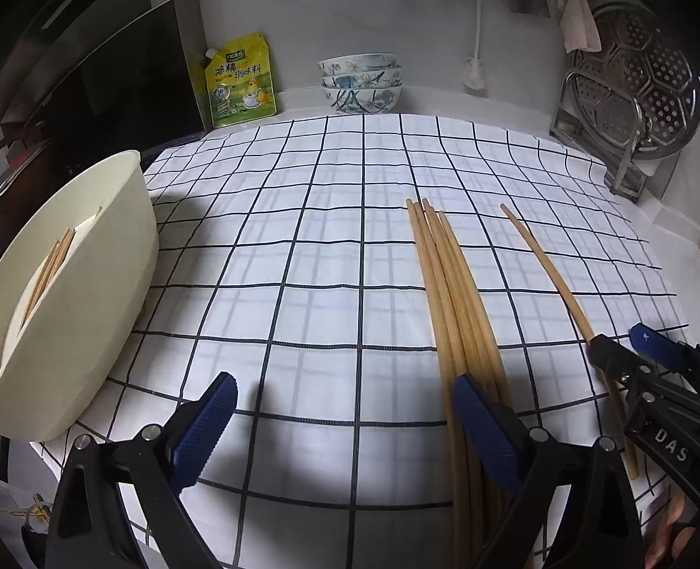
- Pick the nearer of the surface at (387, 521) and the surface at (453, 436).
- the surface at (387, 521)
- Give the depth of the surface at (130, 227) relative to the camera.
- 12.8 cm
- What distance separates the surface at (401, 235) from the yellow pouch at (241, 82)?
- 43.6 cm
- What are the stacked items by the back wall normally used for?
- Holding food
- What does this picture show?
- A robot gripper's view of a table with a black-and-white checked cloth, where wooden sticks like chopsticks lie near a cream-coloured container, with stacked bowls and a yellow pouch at the back.
